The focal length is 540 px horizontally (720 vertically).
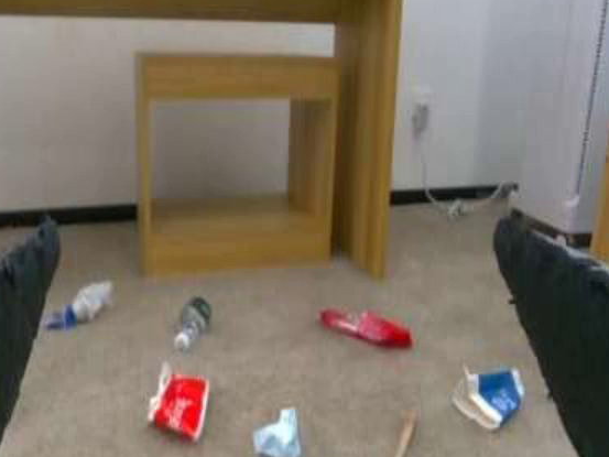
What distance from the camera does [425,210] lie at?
7.509 ft

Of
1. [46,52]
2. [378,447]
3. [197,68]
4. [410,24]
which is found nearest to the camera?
[378,447]

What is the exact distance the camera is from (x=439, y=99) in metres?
2.333

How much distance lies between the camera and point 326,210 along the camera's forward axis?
1.722 m

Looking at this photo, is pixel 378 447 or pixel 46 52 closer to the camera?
pixel 378 447

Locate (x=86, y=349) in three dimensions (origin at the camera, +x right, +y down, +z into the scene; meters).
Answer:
(-0.495, 0.207, 1.148)

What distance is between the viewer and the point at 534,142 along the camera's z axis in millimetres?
2078

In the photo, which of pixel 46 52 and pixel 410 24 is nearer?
pixel 46 52

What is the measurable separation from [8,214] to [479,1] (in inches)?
77.51

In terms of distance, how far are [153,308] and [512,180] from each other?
181.9 centimetres

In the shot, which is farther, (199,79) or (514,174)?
(514,174)

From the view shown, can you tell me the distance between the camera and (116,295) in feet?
4.587

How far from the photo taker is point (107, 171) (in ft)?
6.187

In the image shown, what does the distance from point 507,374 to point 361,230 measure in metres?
0.662

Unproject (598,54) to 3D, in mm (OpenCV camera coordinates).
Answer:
(942, -421, 1838)

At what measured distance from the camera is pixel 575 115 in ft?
6.264

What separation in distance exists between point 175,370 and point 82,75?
1.076 metres

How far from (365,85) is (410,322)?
1.850 feet

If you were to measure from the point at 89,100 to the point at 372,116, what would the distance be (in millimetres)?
1000

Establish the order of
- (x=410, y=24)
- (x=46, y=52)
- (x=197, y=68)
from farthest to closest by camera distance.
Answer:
1. (x=410, y=24)
2. (x=46, y=52)
3. (x=197, y=68)

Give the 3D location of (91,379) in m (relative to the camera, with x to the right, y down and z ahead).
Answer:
(-0.442, 0.236, 1.052)

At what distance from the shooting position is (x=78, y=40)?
5.862 feet

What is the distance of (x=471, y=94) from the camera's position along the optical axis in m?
2.380
